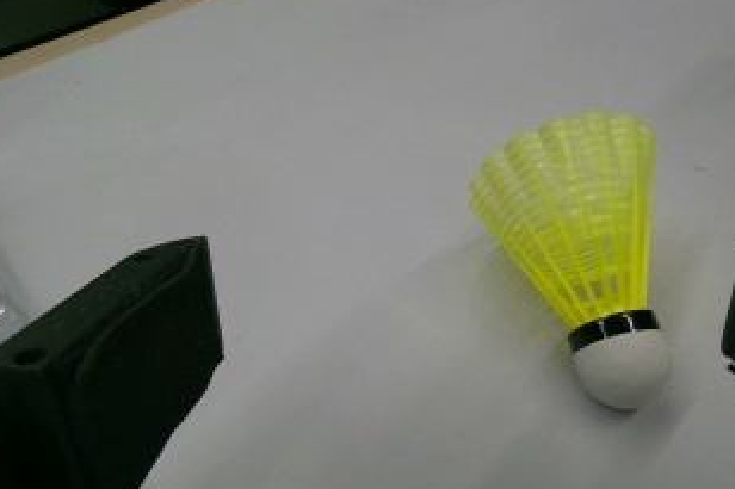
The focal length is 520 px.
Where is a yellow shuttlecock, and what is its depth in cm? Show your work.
Pixel: (561, 189)
Edge pixels: (558, 120), (577, 372)
Apparent size = √((577 − 558)² + (372 − 120)²) = 253 px
Actual size ≈ 7.5 cm
Distance = focal length × actual size ÷ apparent size = 520 × 7.5 ÷ 253 = 15.4 cm
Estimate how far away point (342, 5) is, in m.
0.374
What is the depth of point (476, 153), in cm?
24.6
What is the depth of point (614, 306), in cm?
14.9
